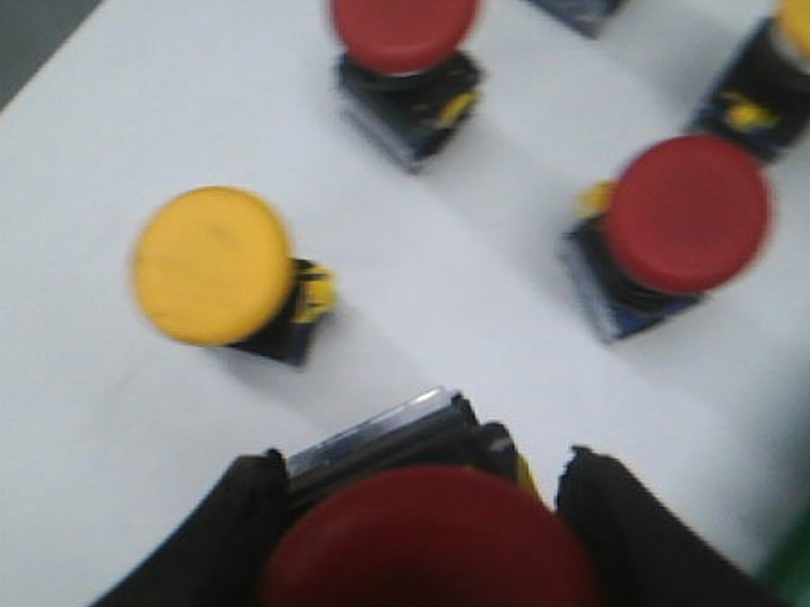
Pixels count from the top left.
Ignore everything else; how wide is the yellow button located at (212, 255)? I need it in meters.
about 0.037 m
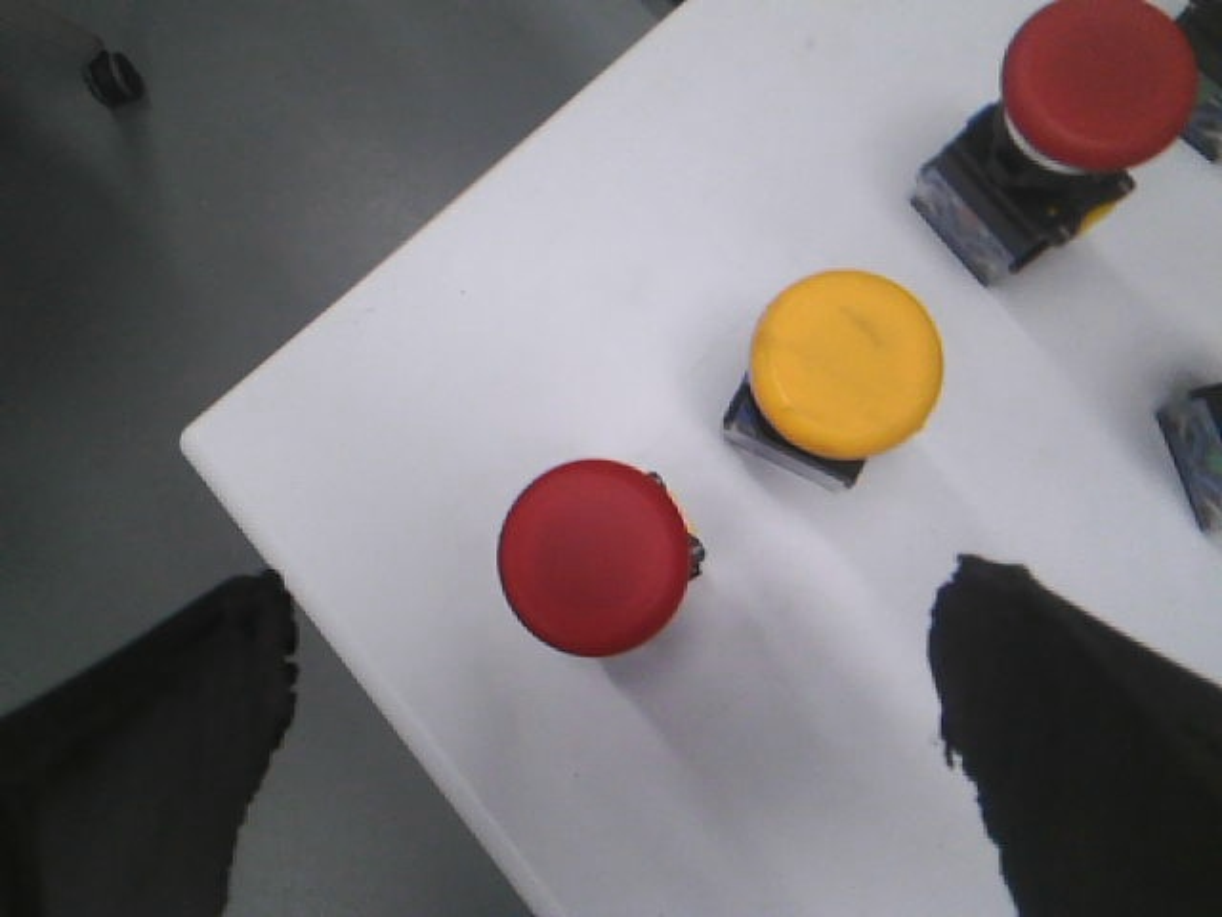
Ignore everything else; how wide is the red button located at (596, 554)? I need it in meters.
about 0.037 m
